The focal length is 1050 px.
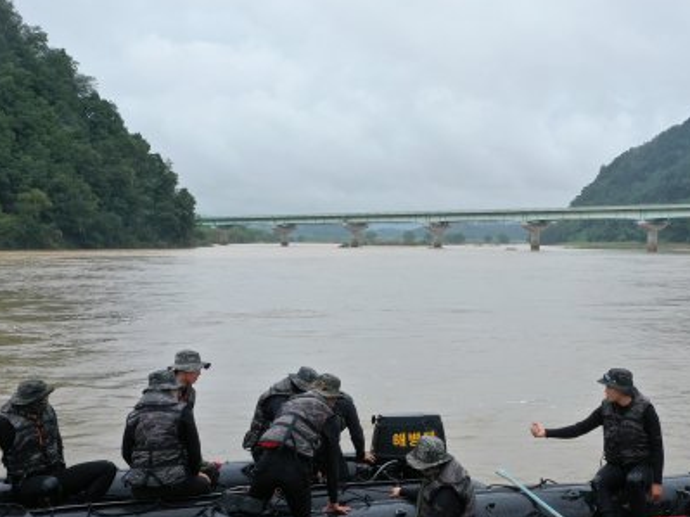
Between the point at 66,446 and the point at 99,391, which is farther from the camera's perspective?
the point at 99,391

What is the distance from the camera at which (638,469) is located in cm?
839

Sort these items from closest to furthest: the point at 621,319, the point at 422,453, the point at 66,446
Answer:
the point at 422,453, the point at 66,446, the point at 621,319

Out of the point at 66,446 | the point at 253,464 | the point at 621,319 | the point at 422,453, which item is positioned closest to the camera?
the point at 422,453

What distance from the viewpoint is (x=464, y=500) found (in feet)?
25.2

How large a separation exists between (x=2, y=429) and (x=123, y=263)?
68.7 metres

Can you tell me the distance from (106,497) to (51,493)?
491mm

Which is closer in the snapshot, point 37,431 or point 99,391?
point 37,431

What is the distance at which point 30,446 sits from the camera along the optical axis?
866cm

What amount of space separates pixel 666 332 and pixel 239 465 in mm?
19858

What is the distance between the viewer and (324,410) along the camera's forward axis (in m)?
8.03

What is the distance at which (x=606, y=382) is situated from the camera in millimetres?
8572

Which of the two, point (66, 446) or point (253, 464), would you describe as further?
point (66, 446)

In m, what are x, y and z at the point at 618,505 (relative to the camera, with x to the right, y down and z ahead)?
(2.26, 2.05, 8.52)

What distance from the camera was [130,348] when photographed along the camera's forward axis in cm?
2387

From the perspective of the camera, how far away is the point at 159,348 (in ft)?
78.3

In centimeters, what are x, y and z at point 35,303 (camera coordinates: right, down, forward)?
(-1021, 151, 3647)

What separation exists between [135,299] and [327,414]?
106ft

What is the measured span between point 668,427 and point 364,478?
6489mm

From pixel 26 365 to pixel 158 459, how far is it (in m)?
13.0

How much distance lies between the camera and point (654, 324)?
2984 centimetres

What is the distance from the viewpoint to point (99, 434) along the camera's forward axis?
14.1 metres

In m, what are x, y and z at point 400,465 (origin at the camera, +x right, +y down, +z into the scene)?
(0.52, 1.94, 9.81)
